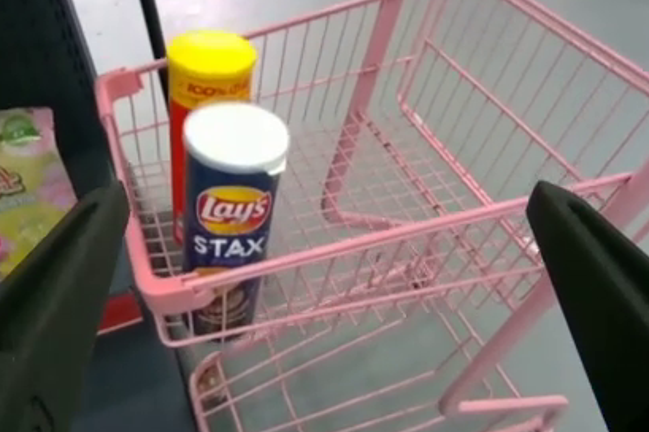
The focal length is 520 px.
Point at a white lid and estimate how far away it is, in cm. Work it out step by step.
Position in the image: (235, 135)
Edge pixels: (183, 135), (287, 139)
Apparent size = √((287 - 183)² + (139 - 135)²) = 104 px
True size ≈ 6.4 cm
Distance from the camera = focal length × true size / apparent size = 520 × 6.4 / 104 = 32.0 cm
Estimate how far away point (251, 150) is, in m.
0.308
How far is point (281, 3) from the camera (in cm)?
231.3
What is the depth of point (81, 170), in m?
0.783
